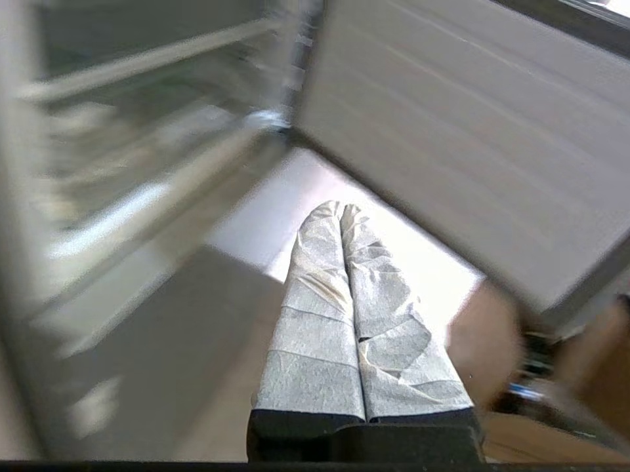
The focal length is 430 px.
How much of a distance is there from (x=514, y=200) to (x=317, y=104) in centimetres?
36.2

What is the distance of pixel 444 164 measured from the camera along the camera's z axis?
727 millimetres

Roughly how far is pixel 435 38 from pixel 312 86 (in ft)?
0.688

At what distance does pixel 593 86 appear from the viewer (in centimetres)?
57.1

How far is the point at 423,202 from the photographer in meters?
0.777

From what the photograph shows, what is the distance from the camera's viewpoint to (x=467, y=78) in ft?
2.127

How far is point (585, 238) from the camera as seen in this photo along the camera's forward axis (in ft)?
2.016

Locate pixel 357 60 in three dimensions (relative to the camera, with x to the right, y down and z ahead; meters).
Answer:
(0.068, -0.283, 0.692)

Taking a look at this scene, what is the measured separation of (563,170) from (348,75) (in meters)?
0.358

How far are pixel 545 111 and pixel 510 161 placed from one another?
0.087 metres

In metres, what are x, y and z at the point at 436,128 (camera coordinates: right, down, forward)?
(0.198, -0.176, 0.704)

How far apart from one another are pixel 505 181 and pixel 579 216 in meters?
0.115

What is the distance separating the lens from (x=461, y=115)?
2.226ft

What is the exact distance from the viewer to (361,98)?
72.1cm

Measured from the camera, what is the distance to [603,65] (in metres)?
0.553

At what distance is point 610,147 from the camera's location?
1.925 feet

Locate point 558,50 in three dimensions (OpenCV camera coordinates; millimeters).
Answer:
(330, -251, 585)

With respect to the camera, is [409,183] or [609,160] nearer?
[609,160]

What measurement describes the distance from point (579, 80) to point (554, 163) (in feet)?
0.379
